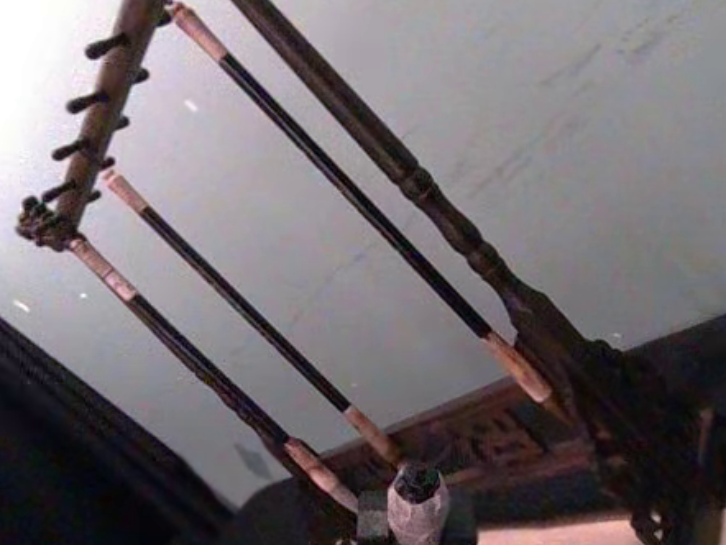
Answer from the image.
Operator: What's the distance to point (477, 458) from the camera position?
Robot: Looks like 349 millimeters.
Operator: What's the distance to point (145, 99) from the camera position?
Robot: Looks like 564 millimeters.
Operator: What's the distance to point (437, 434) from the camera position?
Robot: Looks like 350 millimeters.
